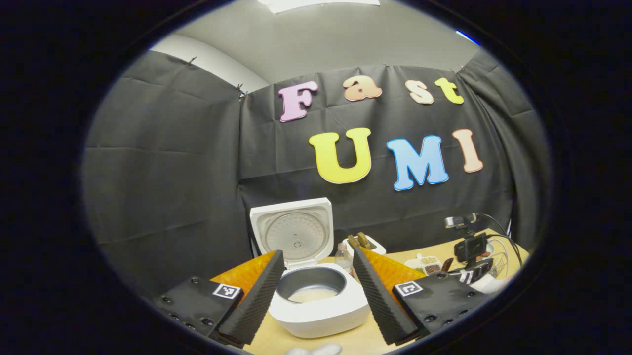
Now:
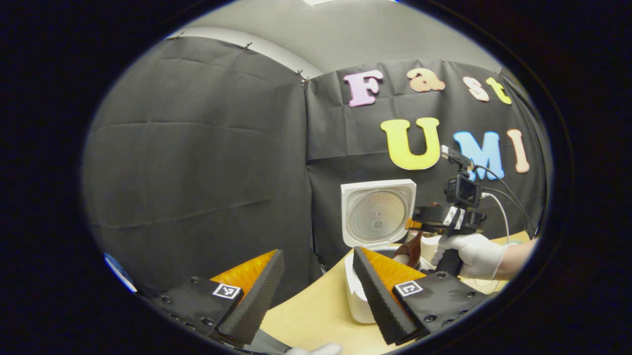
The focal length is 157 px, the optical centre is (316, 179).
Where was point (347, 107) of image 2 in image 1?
[278, 122]
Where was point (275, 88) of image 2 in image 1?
[209, 106]
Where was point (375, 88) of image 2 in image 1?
[308, 101]
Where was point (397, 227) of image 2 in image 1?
[319, 245]
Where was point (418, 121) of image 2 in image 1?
[348, 132]
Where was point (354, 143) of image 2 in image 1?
[283, 160]
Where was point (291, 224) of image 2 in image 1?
[228, 245]
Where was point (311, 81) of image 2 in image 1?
[249, 95]
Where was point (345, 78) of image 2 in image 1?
[280, 91]
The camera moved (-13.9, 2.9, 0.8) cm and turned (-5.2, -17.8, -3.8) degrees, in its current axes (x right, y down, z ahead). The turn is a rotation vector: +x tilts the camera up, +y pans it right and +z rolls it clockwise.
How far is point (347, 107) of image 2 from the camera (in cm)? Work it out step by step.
Same point in image 1: (278, 122)
Lens distortion: too large to triangulate
Depth by eye ≈ 100.1 cm
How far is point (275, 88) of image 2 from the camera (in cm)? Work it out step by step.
Same point in image 1: (209, 106)
Lens distortion: too large to triangulate
Depth by eye ≈ 88.2 cm
